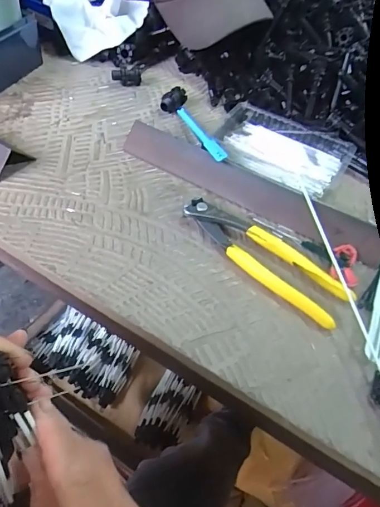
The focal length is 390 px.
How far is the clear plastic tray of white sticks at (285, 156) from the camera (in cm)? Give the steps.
Edge pixels: (221, 125), (340, 176)
Actual size across the view ≈ 14.4 cm
Apparent size = √((340 - 221)² + (176 - 125)²) = 129 px
Distance from the camera = focal length × actual size / apparent size = 390 × 14.4 / 129 = 43.5 cm
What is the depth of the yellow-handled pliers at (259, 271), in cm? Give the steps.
Edge pixels: (183, 212), (333, 319)
Actual size across the view ≈ 16.0 cm
Apparent size = √((333 - 183)² + (319 - 212)²) = 184 px
Distance from the camera = focal length × actual size / apparent size = 390 × 16.0 / 184 = 33.9 cm
